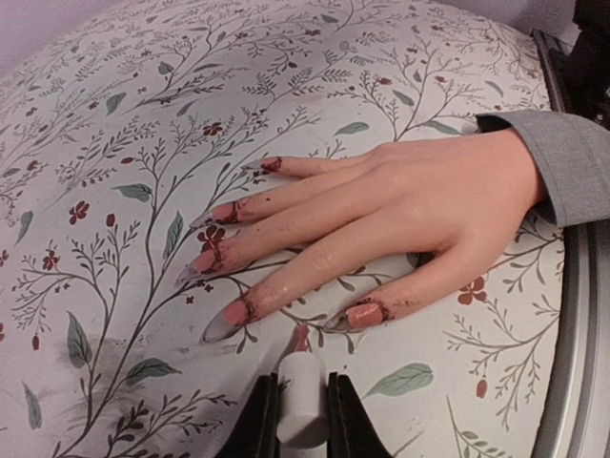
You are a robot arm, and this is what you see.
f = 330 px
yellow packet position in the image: yellow packet not found
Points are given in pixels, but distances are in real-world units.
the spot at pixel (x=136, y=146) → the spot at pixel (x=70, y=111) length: 12 cm
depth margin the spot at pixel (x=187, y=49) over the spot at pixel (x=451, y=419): 18 cm
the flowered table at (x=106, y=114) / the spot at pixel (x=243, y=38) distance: 16 cm
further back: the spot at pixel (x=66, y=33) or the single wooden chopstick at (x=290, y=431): no single wooden chopstick visible
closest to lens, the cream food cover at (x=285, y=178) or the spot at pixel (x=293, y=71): no cream food cover in this image
